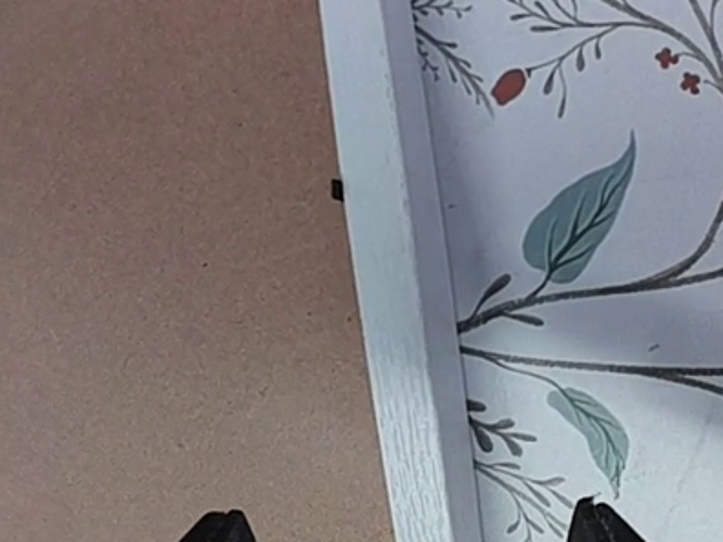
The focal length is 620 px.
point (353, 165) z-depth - 13.0 cm
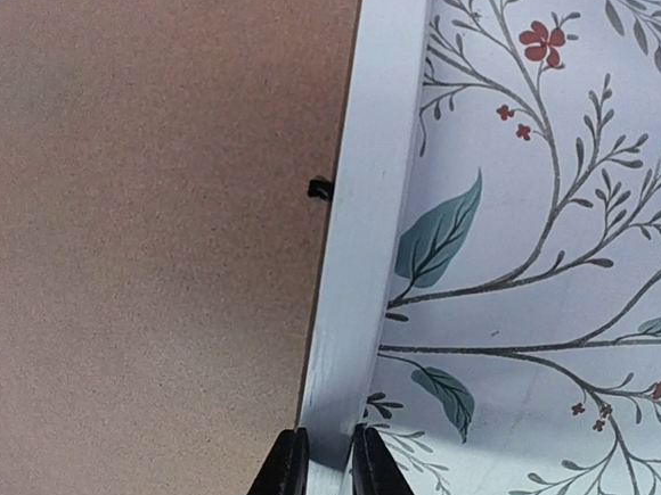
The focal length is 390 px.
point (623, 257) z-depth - 8.2 cm
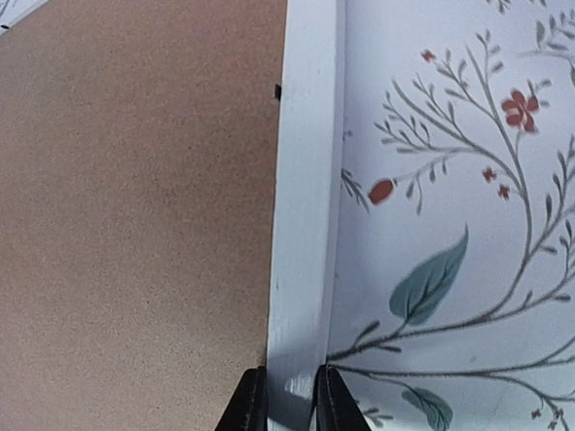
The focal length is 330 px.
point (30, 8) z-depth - 14.6 cm
